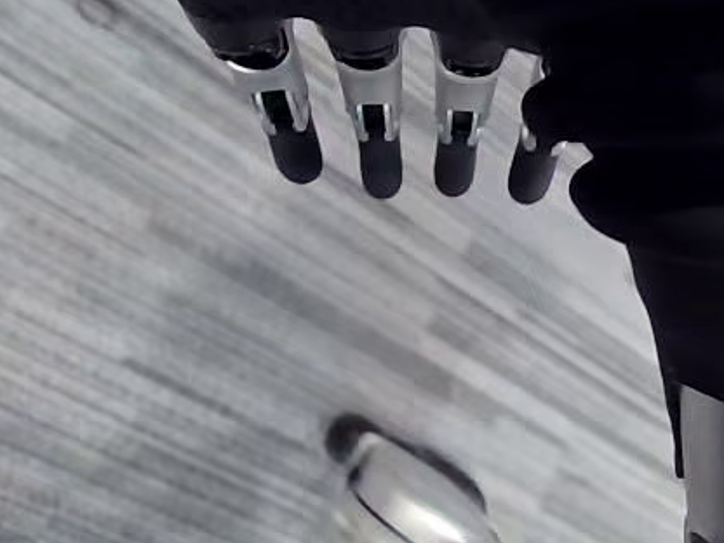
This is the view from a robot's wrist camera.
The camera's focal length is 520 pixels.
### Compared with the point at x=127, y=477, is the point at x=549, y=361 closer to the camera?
no

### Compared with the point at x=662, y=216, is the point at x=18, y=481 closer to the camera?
no

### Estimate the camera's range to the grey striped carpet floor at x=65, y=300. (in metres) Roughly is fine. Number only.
0.54

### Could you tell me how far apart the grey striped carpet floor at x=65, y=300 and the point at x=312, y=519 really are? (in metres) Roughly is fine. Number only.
0.33

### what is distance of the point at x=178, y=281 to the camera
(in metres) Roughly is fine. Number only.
0.56

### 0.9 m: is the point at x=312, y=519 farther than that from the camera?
no

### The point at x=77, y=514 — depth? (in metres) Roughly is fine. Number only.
0.53

